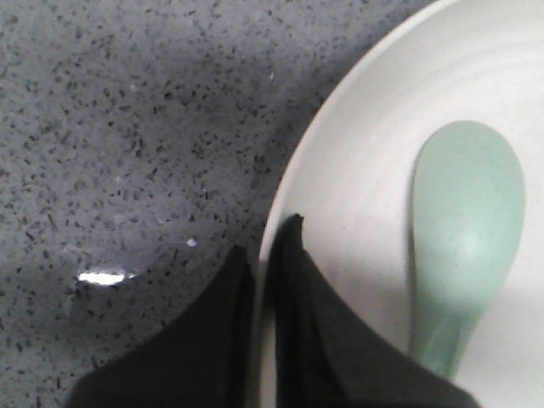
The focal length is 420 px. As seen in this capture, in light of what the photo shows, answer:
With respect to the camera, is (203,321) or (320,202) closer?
(203,321)

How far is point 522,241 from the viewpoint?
0.155 meters

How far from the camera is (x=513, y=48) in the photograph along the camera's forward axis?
0.477ft

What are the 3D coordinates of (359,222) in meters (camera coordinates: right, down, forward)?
(0.031, 0.013, 0.147)

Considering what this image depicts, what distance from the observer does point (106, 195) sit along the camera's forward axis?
137mm

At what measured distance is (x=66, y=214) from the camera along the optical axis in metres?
0.135

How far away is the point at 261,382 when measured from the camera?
0.374 feet

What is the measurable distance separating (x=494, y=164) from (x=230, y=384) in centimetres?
12.9

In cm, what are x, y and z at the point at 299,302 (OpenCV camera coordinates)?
(0.6, 2.6, 9.1)

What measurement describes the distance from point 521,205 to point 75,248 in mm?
155

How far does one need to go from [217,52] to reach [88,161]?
5.6cm

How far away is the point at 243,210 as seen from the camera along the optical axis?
5.55 inches

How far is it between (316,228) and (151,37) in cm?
8.5

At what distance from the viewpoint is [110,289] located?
0.135 metres

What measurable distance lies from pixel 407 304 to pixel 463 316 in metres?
0.020

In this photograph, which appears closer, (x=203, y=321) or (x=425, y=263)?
(x=203, y=321)

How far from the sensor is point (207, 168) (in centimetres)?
14.0

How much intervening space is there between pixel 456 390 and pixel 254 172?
94 millimetres

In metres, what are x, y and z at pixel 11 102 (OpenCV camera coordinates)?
(-0.084, -0.027, 0.135)

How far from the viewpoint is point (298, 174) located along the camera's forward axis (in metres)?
0.132
